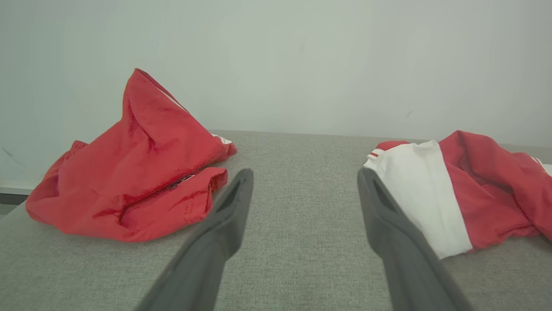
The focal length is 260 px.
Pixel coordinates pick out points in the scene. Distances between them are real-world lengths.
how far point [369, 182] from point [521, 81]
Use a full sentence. The vector from point [369, 182] to point [521, 81] has a length of 28.5 inches.
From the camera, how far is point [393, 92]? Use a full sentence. In this image, the depth of point [393, 92] is roughly 23.2 inches.
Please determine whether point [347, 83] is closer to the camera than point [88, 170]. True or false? False
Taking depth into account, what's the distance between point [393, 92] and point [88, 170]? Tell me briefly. The distance of point [393, 92] from point [88, 170] is about 22.9 inches.
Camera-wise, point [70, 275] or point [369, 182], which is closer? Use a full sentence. Of point [70, 275] and point [369, 182], the camera is closer to point [369, 182].
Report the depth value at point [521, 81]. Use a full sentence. From the viewpoint of this photo, point [521, 81] is 21.4 inches away.
